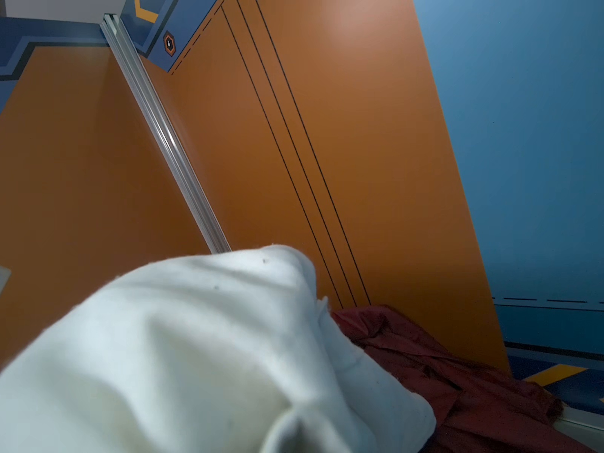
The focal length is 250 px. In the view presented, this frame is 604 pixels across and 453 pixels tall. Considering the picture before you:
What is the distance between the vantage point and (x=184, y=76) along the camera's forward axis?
56.5 centimetres

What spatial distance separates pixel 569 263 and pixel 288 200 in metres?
0.42

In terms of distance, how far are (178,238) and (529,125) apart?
0.71m

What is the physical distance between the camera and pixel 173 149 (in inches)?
26.57

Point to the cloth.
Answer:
(176, 353)

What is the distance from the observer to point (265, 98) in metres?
0.47

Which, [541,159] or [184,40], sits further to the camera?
[184,40]

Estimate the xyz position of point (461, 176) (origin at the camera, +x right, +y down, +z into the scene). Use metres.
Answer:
(0.214, -0.064, 0.370)

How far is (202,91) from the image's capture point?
554 millimetres

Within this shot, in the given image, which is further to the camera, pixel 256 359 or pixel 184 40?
pixel 184 40

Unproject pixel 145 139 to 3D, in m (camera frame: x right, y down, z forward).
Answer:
(-0.423, -0.219, 0.637)

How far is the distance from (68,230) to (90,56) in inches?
15.82

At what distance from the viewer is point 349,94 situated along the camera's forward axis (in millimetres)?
396

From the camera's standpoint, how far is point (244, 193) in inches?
24.59

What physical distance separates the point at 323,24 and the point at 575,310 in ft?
1.62

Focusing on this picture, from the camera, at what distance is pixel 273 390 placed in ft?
0.23

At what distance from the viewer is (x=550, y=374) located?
42.3 centimetres

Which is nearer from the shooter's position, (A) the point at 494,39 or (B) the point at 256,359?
(B) the point at 256,359
